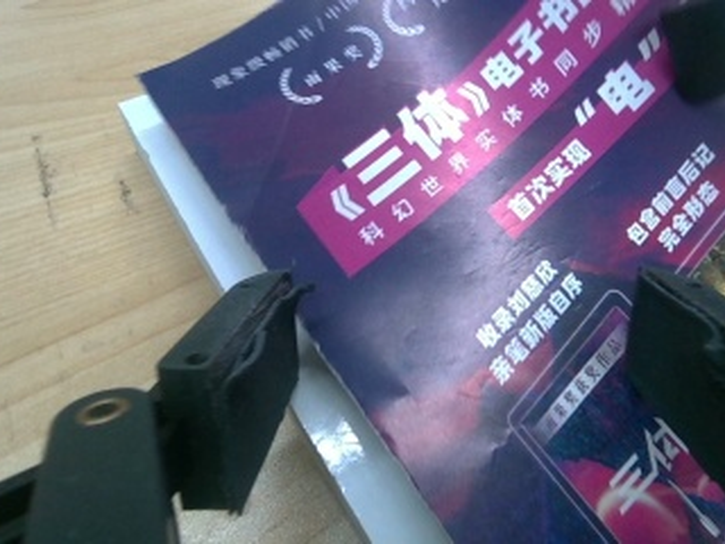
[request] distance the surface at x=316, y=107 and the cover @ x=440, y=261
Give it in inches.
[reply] Roughly 2 in
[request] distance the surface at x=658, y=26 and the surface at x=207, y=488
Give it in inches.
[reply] Roughly 6 in
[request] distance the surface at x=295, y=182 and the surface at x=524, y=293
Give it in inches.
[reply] Roughly 2 in
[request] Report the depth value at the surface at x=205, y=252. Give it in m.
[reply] Roughly 0.11 m
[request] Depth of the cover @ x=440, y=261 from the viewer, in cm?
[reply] Roughly 12 cm
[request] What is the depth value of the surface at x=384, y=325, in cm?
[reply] Roughly 11 cm
